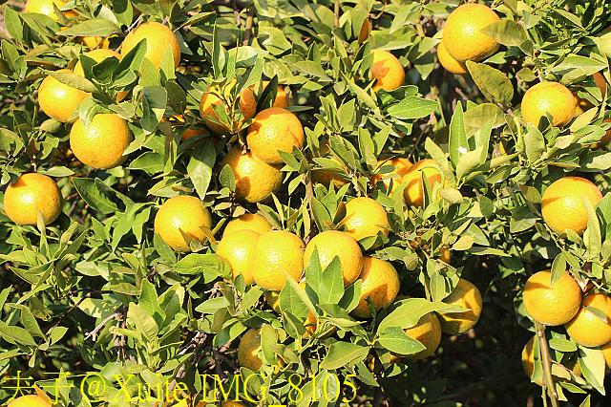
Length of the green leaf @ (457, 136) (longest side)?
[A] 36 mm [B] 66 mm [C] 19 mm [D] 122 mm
B
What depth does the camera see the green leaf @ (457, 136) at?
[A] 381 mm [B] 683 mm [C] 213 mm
B
